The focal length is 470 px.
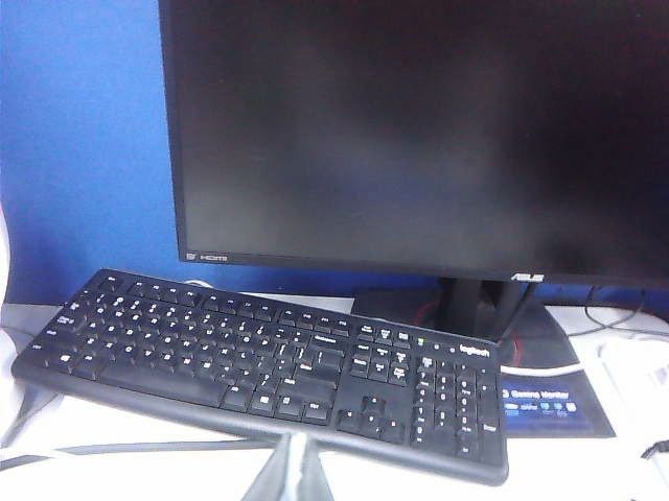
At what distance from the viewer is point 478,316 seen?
0.517 meters

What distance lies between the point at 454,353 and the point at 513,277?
0.333ft

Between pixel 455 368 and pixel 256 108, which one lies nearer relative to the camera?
pixel 256 108

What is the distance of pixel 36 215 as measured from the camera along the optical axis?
517 mm

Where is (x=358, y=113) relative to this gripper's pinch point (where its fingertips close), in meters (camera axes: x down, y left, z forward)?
(-0.134, -0.019, 0.235)

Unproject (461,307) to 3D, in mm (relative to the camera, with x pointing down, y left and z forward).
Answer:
(61, -128, 517)

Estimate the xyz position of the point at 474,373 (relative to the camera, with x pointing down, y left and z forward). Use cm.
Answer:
(11.9, -12.7, 46.4)

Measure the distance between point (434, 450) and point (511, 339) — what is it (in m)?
0.218

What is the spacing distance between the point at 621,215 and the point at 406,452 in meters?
0.268

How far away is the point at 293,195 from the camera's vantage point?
367 mm

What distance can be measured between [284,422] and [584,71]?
35.3 cm

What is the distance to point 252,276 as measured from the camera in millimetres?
587

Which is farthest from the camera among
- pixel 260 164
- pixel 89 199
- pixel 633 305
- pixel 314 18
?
pixel 633 305

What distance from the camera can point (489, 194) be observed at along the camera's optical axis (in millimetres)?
379

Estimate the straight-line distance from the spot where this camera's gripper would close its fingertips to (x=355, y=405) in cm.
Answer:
34.4

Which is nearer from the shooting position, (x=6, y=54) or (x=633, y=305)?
(x=6, y=54)

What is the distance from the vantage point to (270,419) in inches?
16.06

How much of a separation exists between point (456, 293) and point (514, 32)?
10.94 inches

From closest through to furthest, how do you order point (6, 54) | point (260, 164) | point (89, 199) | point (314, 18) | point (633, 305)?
point (314, 18) → point (260, 164) → point (6, 54) → point (89, 199) → point (633, 305)

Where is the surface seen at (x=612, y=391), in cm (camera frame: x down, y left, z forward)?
(15.4, -29.5, 52.4)

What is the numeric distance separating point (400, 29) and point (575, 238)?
0.237 meters

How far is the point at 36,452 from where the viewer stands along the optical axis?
0.380 m

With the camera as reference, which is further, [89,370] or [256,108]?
[89,370]

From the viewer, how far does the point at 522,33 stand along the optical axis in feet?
0.999

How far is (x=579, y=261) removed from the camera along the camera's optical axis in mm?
429

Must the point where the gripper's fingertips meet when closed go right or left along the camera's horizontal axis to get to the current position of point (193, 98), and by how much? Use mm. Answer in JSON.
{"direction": "left", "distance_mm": 90}

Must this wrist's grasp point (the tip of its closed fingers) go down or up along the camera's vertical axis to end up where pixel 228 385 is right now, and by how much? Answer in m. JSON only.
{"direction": "down", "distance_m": 0.083}
